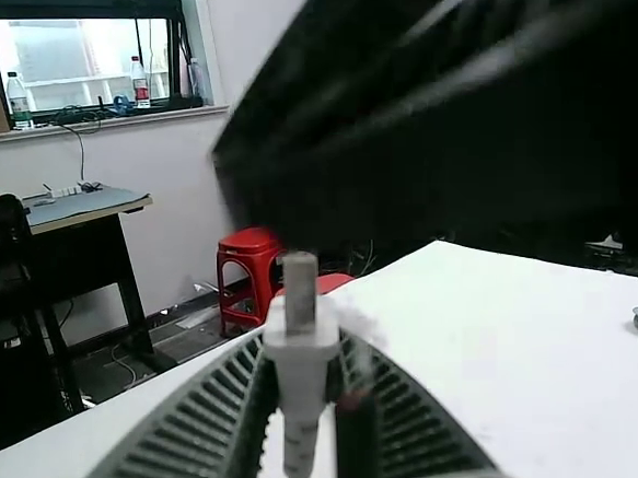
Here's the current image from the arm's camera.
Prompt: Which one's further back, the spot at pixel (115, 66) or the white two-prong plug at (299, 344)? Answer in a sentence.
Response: It's the spot at pixel (115, 66).

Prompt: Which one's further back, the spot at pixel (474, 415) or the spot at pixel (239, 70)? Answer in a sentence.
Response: It's the spot at pixel (239, 70).

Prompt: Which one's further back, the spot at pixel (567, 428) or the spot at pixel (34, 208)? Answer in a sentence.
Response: It's the spot at pixel (34, 208).

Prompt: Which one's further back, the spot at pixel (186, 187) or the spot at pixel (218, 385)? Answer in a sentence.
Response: It's the spot at pixel (186, 187).

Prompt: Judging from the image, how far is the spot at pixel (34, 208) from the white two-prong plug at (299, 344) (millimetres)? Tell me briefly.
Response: Roughly 1767 mm.

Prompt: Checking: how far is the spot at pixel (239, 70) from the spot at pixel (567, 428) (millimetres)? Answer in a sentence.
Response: It's about 2176 mm.

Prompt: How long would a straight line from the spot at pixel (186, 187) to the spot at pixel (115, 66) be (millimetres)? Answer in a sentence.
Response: It comes to 562 mm.

